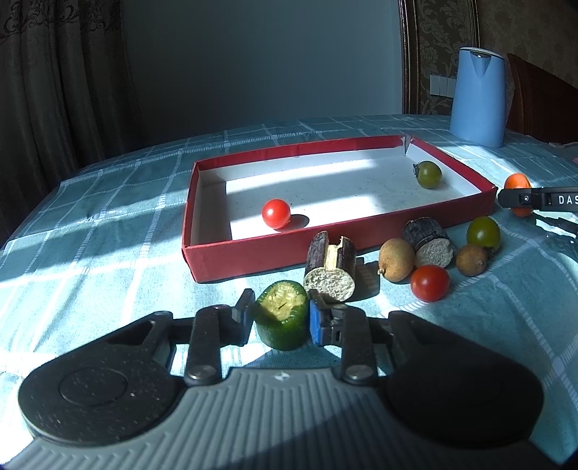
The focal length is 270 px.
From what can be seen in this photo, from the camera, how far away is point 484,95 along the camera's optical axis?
42.2cm

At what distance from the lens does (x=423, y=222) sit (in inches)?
7.46

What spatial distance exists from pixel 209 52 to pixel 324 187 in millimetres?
1060

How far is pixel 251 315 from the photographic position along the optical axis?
12.5 cm

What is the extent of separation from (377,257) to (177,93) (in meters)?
1.232

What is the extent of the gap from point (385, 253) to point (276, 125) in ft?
1.725

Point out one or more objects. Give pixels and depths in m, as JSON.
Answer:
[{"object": "red tomato", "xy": [430, 283], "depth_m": 0.155}, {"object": "green tomato", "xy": [483, 233], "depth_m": 0.181}, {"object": "red tray", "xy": [253, 252], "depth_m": 0.187}]

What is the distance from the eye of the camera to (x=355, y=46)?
0.935 metres

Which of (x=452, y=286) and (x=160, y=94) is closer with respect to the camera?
(x=452, y=286)

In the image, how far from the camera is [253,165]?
1.145 ft

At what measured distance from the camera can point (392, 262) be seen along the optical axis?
17.3 centimetres

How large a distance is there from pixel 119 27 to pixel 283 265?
4.653ft

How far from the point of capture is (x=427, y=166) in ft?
0.936

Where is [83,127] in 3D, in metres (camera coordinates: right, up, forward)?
(-0.729, 0.375, 0.737)

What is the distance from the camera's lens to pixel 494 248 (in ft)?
0.577

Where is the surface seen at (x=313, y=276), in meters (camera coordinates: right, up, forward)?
(0.019, -0.029, 0.162)

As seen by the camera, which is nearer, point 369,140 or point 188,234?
point 188,234

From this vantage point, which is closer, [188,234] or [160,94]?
[188,234]
